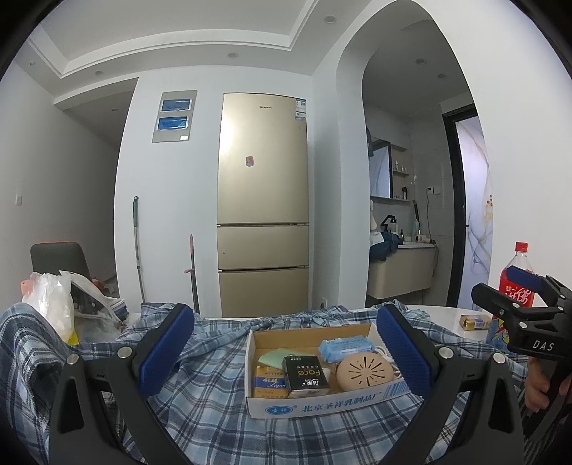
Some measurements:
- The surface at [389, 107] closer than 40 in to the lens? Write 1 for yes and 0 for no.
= 0
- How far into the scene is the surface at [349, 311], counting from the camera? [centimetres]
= 54.6
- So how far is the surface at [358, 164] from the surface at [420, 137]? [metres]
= 1.268
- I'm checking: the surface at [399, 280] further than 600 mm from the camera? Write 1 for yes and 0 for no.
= 1
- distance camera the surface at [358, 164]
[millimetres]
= 1420
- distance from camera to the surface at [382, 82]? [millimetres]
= 1515
